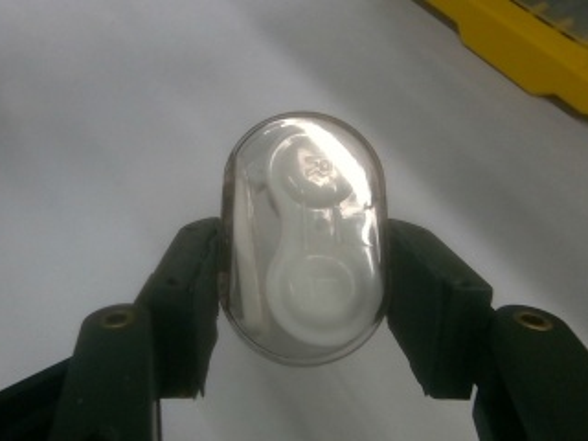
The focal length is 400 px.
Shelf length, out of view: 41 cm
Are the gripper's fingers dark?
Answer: Yes, the fingers are dark.
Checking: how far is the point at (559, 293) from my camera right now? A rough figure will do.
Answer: Maybe 17 cm.
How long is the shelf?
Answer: 41 cm
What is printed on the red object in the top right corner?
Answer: The object in the top right corner is yellow, not red, and no print can be made out on it.
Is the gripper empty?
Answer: No, it is holding a rounded clear case with white items inside.
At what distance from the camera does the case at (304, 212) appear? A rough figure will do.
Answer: I'd say 8 cm.
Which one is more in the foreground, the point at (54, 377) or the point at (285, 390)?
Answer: The point at (54, 377) is nearer the lens.
